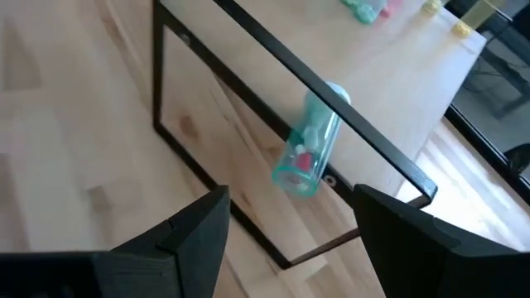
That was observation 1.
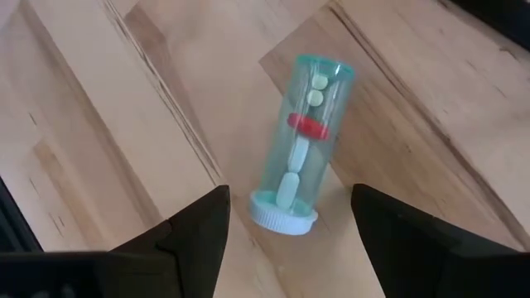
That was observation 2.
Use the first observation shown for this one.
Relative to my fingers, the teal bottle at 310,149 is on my right.
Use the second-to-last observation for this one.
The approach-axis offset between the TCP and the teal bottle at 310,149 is 1.3 inches.
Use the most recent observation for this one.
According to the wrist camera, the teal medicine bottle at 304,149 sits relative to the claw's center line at 0.8 inches up.
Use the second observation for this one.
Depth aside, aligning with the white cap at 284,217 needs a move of 0.2 inches left and 0.1 inches down.
